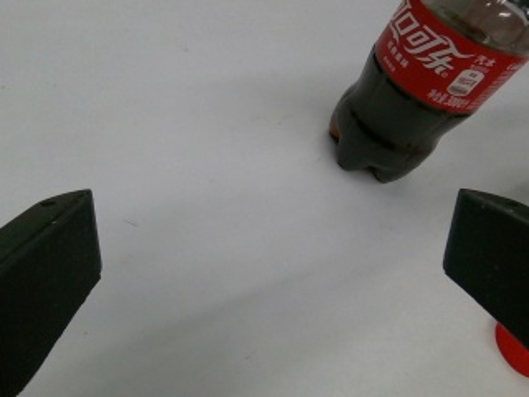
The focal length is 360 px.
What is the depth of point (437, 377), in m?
0.166
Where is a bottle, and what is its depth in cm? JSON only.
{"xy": [455, 45], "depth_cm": 14.8}
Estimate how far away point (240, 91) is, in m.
0.232
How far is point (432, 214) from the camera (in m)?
0.221
